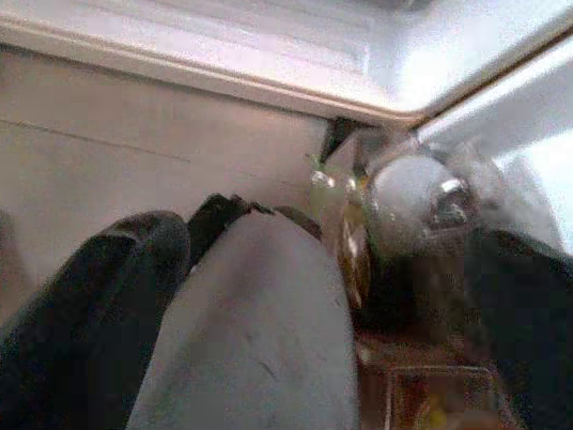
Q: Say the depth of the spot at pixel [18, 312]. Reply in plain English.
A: Maybe 2.4 inches.
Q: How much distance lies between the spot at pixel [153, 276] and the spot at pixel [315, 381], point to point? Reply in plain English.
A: Roughly 2.2 inches.
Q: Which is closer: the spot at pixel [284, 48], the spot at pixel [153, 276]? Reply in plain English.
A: The spot at pixel [153, 276], I think.
